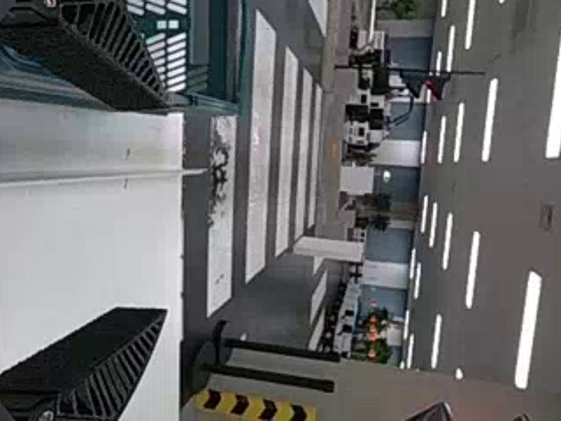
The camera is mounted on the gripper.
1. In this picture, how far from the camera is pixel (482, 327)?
5.21 m, roughly.
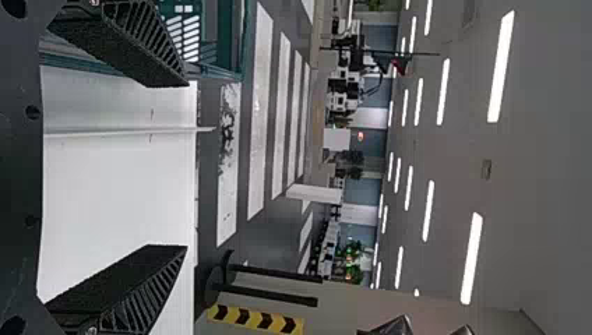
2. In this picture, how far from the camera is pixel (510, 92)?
3.31 m, roughly.
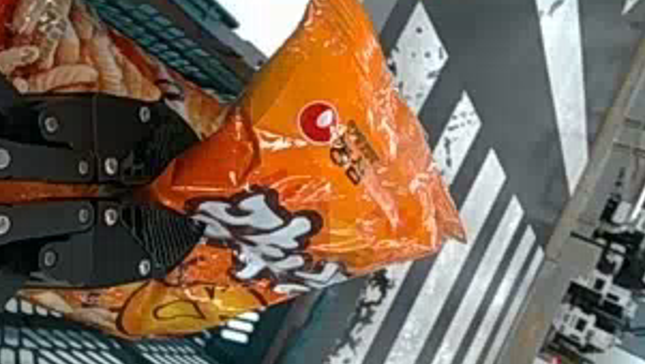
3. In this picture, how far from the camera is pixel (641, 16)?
5.43 m, roughly.
